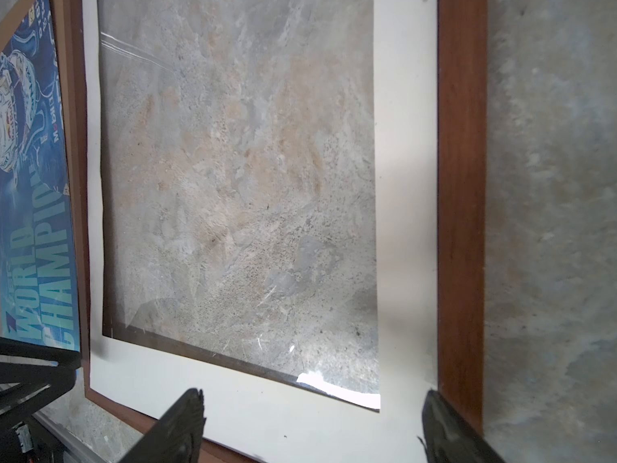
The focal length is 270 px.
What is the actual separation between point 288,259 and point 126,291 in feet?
0.614

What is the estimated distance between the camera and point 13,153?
40.9cm

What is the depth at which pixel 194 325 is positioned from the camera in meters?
0.203

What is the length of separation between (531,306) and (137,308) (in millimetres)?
282

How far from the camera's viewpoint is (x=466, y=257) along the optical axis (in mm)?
108

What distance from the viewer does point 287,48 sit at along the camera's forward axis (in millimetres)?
159

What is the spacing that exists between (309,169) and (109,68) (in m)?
0.240

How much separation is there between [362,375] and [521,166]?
0.110 meters

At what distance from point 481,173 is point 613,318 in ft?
0.206

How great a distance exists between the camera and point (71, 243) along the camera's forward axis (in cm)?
30.9

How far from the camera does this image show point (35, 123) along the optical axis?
36.0cm

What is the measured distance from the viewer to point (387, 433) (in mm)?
125

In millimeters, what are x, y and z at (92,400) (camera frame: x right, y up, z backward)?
(-236, -173, -292)

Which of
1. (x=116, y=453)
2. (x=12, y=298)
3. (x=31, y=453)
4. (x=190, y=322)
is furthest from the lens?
(x=12, y=298)

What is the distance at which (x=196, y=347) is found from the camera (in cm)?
20.1

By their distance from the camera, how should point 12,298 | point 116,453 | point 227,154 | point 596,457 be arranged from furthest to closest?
1. point 12,298
2. point 116,453
3. point 227,154
4. point 596,457

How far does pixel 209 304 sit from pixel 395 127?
159mm

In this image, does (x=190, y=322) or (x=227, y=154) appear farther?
(x=190, y=322)

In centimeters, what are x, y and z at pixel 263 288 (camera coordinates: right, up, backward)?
(-2.8, -3.4, -16.8)

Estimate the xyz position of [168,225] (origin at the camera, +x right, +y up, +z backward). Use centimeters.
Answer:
(-11.0, 0.3, -21.9)

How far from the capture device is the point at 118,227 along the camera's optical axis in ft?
0.851

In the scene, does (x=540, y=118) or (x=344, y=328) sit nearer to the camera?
(x=540, y=118)

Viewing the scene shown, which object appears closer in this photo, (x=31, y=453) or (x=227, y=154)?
(x=227, y=154)
